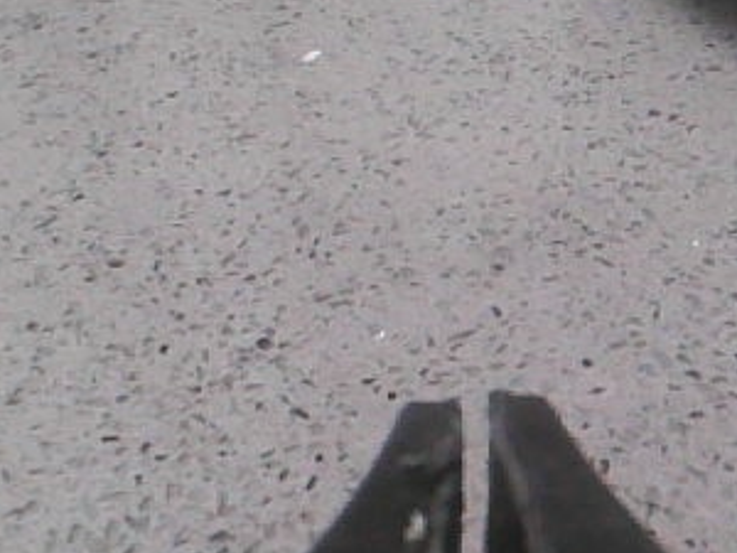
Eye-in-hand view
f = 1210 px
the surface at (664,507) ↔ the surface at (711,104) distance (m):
0.115
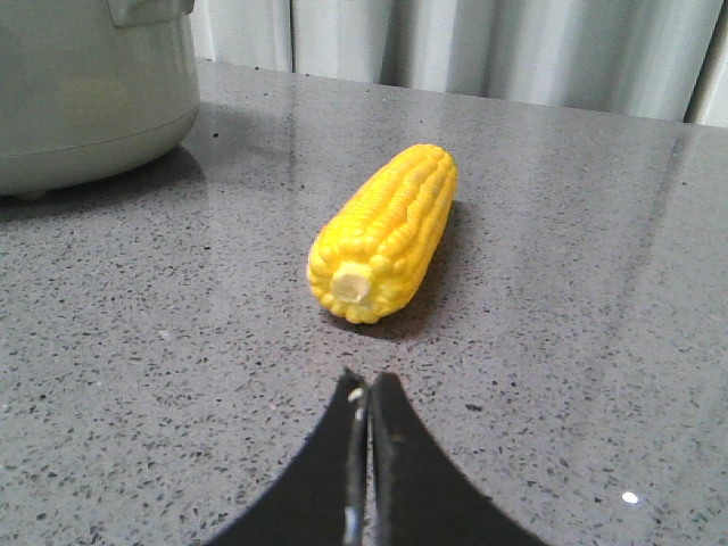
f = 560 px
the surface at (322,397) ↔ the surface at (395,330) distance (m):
0.051
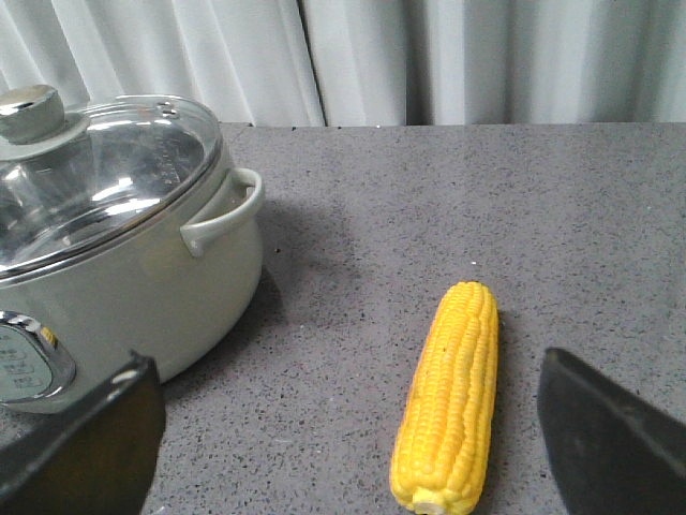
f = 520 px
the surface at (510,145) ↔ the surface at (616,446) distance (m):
0.534
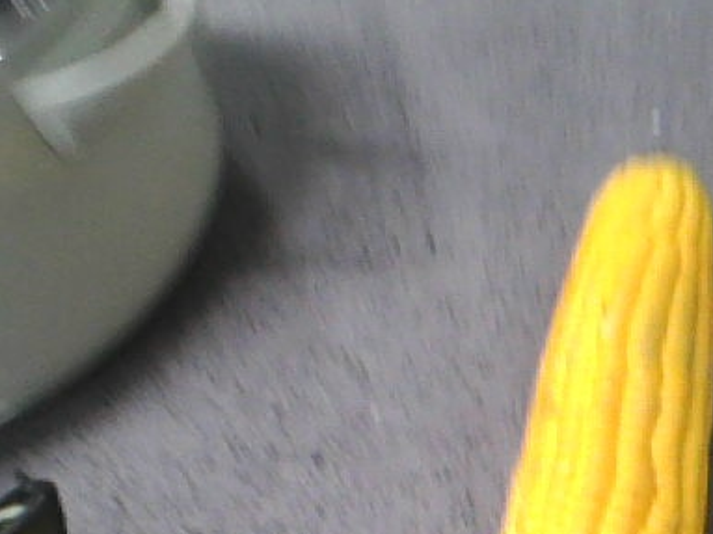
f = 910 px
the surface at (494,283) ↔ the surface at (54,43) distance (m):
0.165
